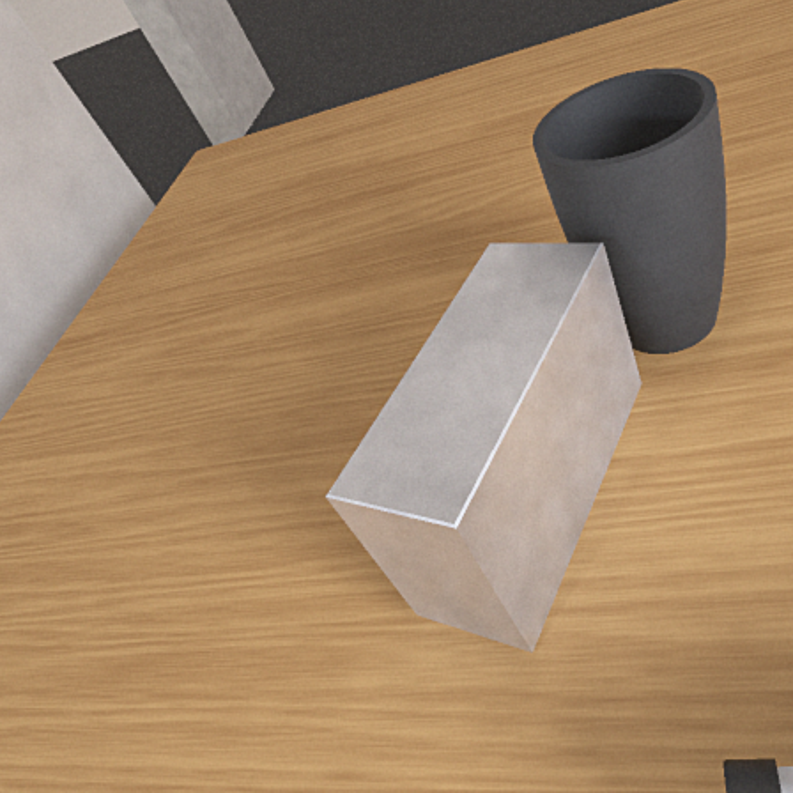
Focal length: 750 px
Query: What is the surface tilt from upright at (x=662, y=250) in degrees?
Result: 4 degrees
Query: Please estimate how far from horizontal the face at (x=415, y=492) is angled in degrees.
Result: 0 degrees
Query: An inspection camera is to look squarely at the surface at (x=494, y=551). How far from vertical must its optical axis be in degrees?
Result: 90 degrees
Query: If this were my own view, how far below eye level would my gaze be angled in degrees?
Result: 39 degrees
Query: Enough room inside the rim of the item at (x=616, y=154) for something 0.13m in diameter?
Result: No
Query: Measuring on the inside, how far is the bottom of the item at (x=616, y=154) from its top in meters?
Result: 0.11m
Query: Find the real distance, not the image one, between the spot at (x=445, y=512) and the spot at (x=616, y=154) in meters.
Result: 0.20m
